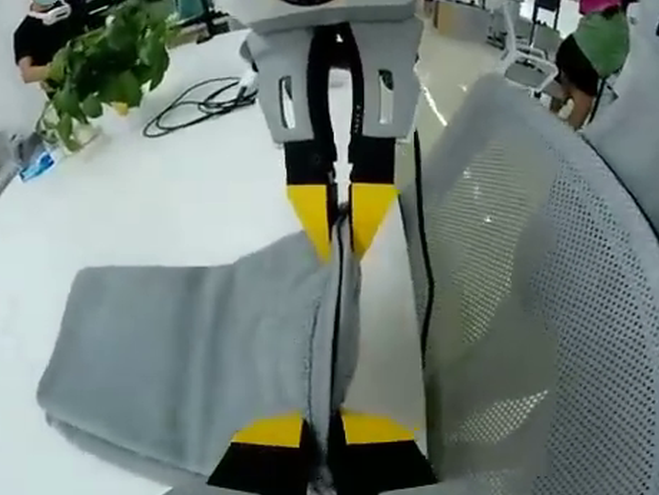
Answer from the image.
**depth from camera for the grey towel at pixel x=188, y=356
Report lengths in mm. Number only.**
213

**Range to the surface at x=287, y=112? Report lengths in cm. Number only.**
14.5

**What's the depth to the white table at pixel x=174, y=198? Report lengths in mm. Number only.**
365

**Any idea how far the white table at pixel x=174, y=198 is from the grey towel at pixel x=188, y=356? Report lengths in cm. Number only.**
23.5

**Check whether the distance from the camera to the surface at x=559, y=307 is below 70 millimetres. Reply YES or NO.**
NO.

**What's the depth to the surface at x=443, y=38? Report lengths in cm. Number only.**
379.9

